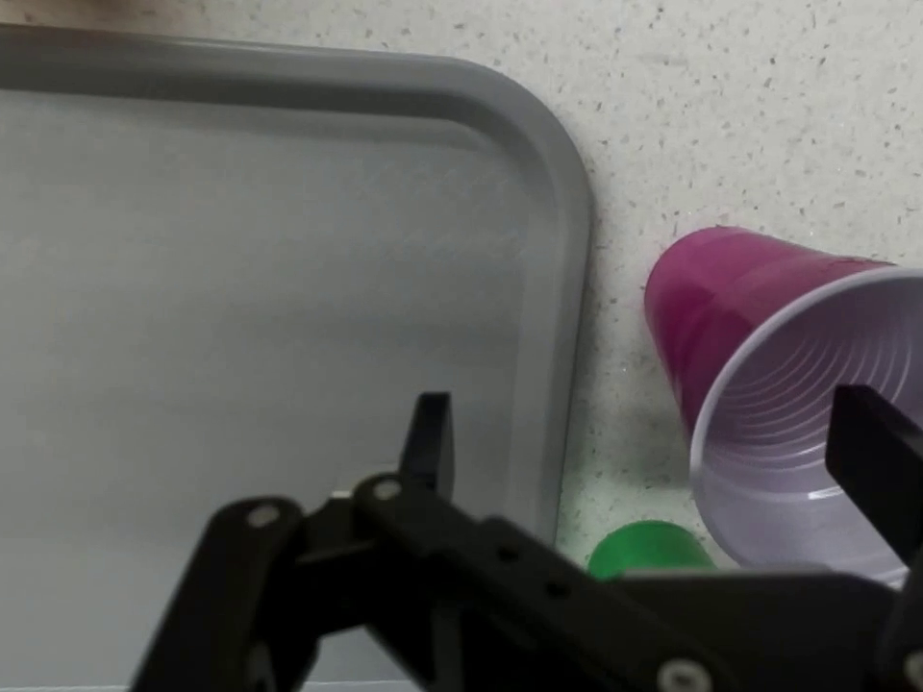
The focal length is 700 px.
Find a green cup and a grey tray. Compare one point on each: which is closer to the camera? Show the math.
Green cup: pixel (650, 544), depth ≈ 30.9 cm
Grey tray: pixel (236, 241), depth ≈ 25.8 cm
Comparison: 25.8 < 30.9
Answer: grey tray
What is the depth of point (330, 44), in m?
0.239
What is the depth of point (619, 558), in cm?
30.7
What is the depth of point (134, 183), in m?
0.247
